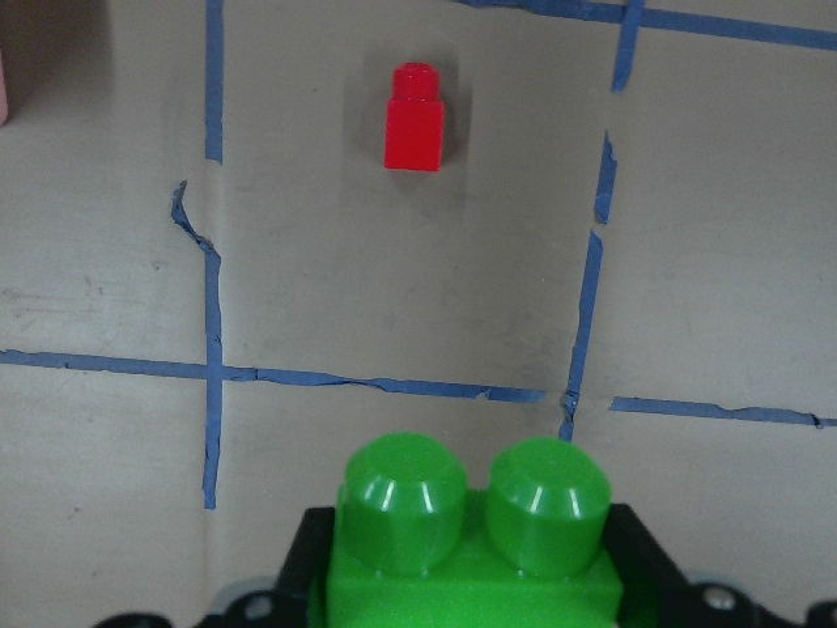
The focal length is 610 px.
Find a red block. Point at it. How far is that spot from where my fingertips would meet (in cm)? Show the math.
Where the fingertips would meet: pixel (465, 533), depth: about 16.0 cm
Red block: pixel (416, 107), depth: about 32.9 cm
Ahead = object depth - fingertip depth = 32.9 - 16.0 = 16.9 cm
Right of the fingertips: about -1.4 cm
Down from the fingertips: about -16.9 cm
Straight-line distance = sqrt(ahead^2 + right^2 + down^2) = sqrt(16.9^2 + (-1.4)^2 + (-16.9)^2) = 23.9 cm
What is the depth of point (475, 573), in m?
0.128
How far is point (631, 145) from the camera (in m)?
0.367
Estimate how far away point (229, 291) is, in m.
0.383
